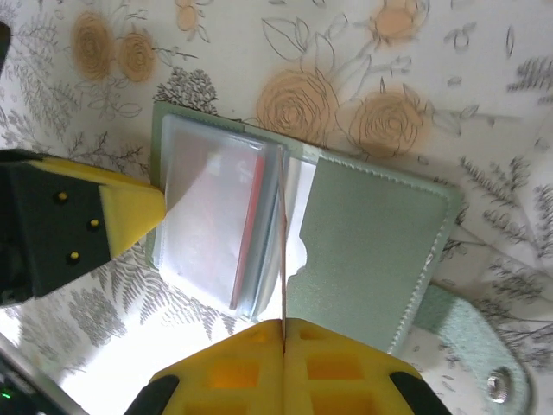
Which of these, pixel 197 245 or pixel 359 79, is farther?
pixel 197 245

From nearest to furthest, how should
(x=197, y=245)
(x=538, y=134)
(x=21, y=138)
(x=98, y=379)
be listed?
1. (x=538, y=134)
2. (x=197, y=245)
3. (x=21, y=138)
4. (x=98, y=379)

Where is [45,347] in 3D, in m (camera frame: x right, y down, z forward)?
(-0.234, 0.140, 0.334)

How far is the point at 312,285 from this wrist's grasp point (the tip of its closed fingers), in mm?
69

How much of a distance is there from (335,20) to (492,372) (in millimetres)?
157

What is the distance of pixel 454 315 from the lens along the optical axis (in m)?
0.138

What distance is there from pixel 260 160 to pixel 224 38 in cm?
6.4

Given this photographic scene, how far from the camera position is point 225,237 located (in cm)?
17.3

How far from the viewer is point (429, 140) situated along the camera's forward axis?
0.130 m

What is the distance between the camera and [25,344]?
14.00 inches

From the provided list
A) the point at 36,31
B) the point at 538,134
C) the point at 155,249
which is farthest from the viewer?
the point at 36,31

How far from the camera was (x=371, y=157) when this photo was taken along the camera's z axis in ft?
0.464

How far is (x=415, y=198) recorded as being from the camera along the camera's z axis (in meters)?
0.136

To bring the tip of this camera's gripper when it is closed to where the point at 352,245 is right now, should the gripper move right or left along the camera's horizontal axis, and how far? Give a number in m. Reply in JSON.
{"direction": "right", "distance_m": 0.031}

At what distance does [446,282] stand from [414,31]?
0.099 m

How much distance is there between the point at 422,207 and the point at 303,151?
55 millimetres

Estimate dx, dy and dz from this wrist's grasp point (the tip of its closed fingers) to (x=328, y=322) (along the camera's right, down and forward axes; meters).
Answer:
(0.022, 0.019, 0.067)

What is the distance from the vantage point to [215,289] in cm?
18.5

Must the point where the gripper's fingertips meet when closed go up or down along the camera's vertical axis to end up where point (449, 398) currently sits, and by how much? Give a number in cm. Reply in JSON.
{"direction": "down", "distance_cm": 4.9}

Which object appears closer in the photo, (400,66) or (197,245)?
(400,66)

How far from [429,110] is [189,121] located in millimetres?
112

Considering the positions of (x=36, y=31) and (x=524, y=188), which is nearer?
(x=524, y=188)

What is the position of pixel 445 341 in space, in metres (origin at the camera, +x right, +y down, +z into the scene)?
(0.071, 0.058, 0.143)

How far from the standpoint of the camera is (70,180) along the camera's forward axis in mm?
143

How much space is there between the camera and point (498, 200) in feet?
0.402

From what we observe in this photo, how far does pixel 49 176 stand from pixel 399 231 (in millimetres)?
147

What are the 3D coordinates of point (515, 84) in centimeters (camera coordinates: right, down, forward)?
(8.0, -4.2, 11.3)
